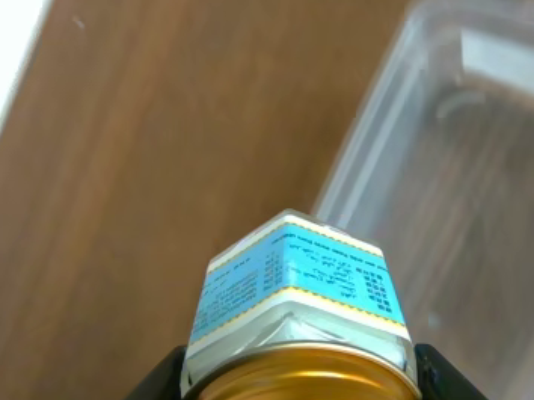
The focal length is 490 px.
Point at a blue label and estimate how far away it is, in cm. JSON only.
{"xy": [299, 258], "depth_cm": 9.2}
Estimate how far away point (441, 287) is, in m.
0.310
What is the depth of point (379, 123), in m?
0.246
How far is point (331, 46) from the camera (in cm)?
35.4
